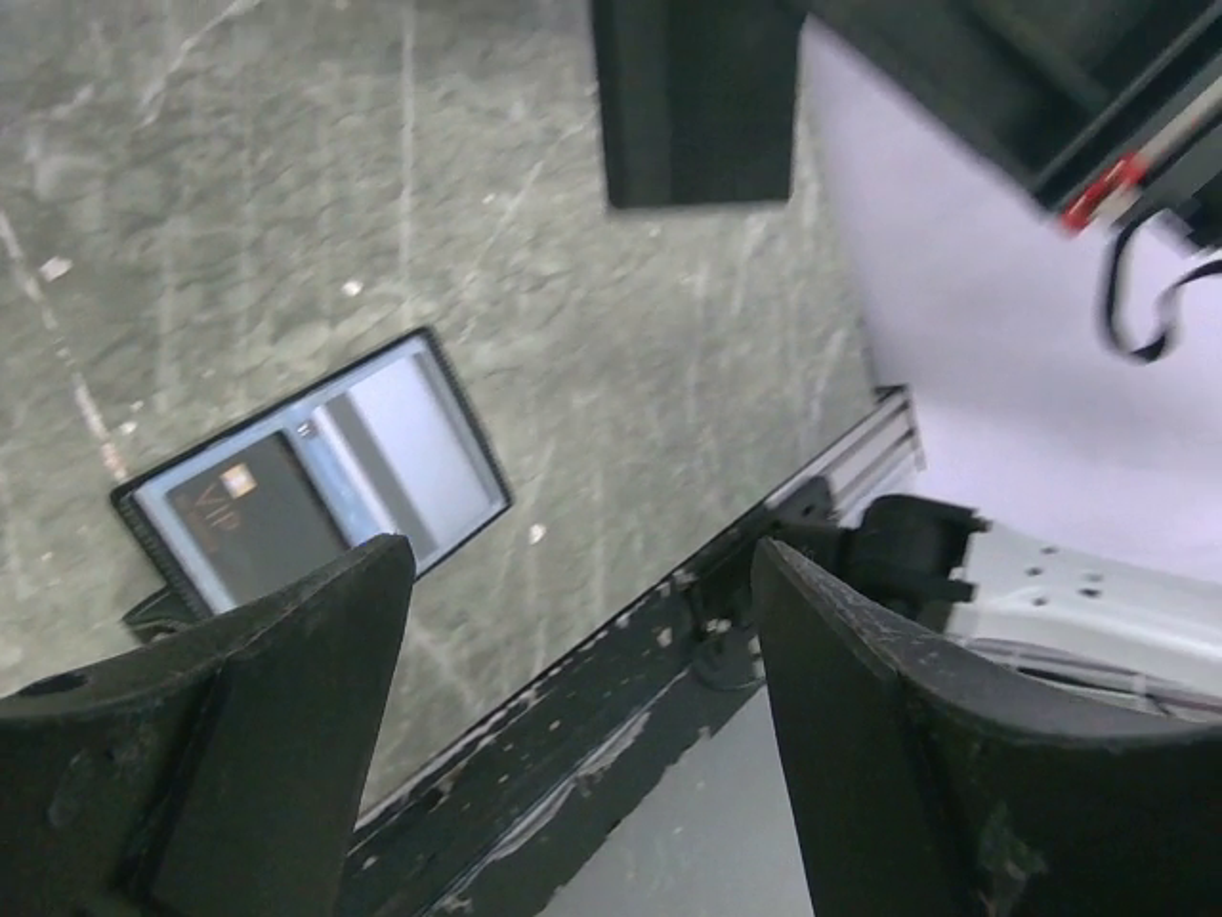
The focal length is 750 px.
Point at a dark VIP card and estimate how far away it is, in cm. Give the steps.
Pixel: (256, 516)
Edge pixels: (204, 553), (312, 488)
Apparent size = sqrt((312 - 204)**2 + (553 - 488)**2) = 126 px
Actual size ~ 4.8 cm
Depth = focal length * actual size / apparent size = 750 * 4.8 / 126 = 28.6 cm
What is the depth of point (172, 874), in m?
0.07
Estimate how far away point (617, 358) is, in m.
0.46
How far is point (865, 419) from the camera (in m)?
0.70
